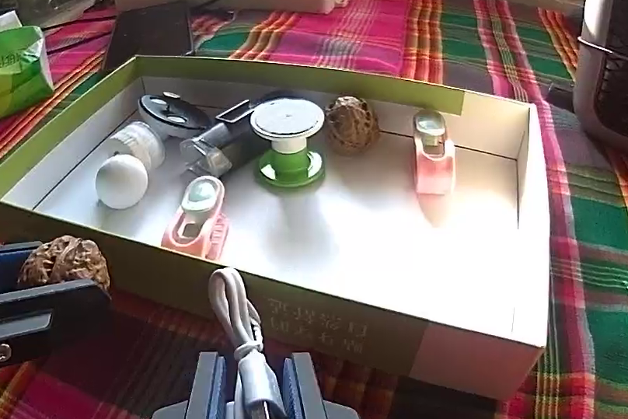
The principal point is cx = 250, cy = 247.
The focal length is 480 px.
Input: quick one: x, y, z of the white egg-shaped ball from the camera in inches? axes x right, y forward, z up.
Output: (-2.4, 8.6, 1.3)
